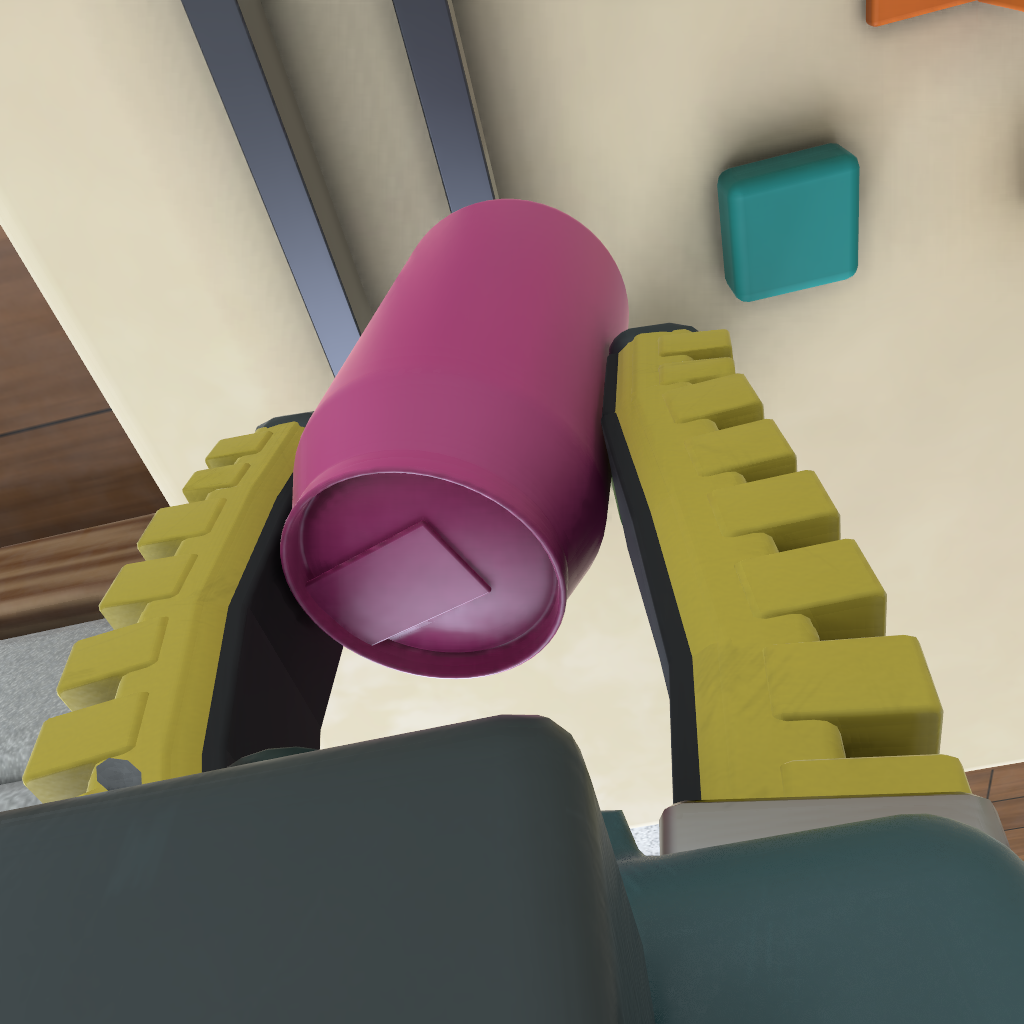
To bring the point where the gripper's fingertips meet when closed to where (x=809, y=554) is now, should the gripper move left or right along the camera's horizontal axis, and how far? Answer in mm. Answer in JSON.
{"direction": "right", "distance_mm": 35}

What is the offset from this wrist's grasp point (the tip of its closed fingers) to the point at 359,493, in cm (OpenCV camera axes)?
(-1.4, 0.6, -3.7)

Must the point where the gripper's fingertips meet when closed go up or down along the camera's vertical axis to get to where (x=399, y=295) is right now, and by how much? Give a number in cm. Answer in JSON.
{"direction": "up", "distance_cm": 2.5}

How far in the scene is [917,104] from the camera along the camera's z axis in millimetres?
298

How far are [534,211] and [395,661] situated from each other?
83 mm

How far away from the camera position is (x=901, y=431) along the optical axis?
381 mm

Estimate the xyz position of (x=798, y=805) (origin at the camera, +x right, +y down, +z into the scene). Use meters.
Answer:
(0.021, 0.022, 0.062)

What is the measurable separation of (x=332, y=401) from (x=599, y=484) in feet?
0.123

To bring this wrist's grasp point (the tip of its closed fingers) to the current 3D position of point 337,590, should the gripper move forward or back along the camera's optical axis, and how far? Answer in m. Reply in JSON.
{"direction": "back", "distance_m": 0.027}

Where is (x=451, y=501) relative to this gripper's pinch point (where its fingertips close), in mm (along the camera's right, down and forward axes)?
(-2, 8, -39)

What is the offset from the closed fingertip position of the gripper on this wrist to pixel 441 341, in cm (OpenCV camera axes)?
(-0.4, -1.4, -3.0)

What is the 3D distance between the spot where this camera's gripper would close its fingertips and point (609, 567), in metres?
0.288

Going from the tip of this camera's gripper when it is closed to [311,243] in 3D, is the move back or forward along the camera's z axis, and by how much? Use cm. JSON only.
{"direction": "forward", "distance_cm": 14.7}

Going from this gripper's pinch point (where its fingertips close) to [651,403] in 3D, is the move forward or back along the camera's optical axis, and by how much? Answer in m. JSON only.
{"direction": "back", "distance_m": 0.028}

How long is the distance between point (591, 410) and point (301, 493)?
0.042m

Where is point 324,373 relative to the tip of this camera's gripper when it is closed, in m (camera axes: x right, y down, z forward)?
(-0.073, -0.049, 0.210)

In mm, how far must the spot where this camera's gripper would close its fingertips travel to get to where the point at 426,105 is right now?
173

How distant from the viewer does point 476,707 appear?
482 mm

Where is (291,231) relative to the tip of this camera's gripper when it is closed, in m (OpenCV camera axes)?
(-0.070, -0.087, 0.144)

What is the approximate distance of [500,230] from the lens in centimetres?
14.2
